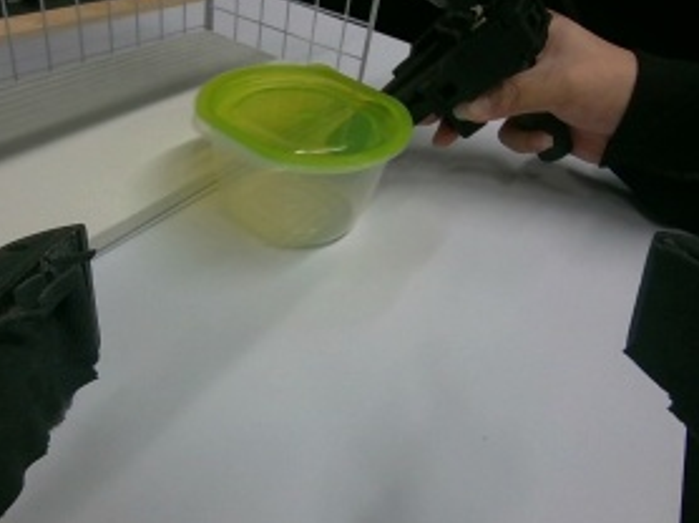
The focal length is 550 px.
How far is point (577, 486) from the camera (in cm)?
19.7
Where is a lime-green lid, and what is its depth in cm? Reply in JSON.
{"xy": [305, 116], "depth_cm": 30.9}
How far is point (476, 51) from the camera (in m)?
0.291
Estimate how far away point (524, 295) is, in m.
0.278
